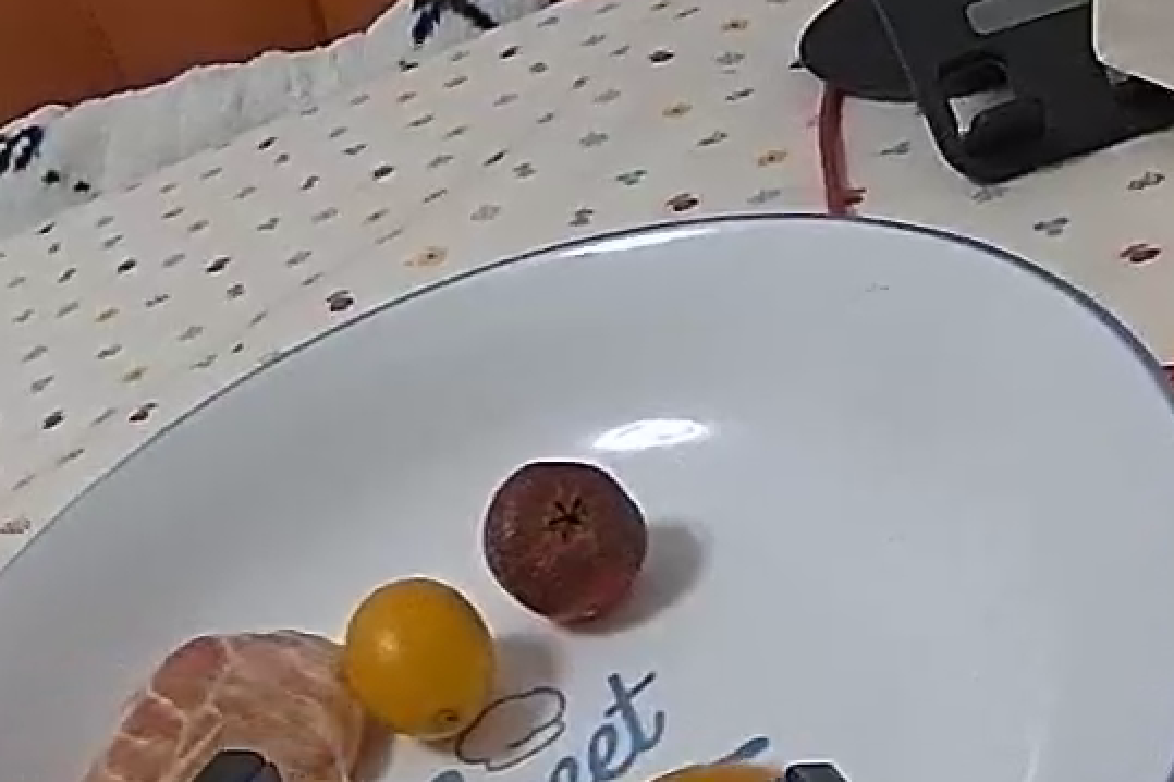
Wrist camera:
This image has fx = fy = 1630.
1. Suppose the fingers open to 10 mm. Is the small yellow kumquat narrow enough to slip between them? (Y/N)
N.
2. Is the dark red fruit at (565,541) too wide to fit in a gripper that opens to 60 mm? (Y/N)
N.
